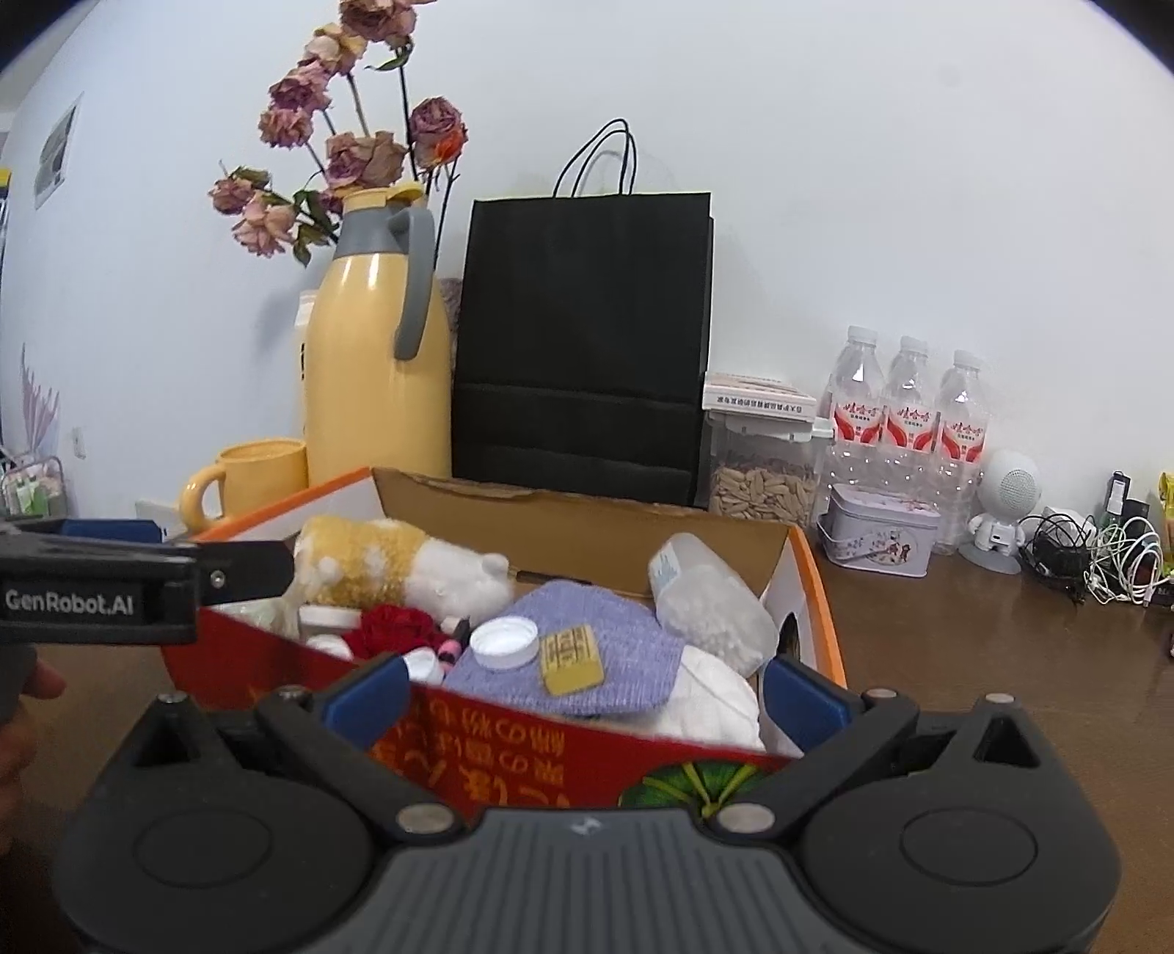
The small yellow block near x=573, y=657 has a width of 0.023 meters.
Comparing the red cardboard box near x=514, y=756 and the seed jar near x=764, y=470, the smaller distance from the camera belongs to the red cardboard box.
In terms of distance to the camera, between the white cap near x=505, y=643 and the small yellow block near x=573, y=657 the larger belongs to the white cap.
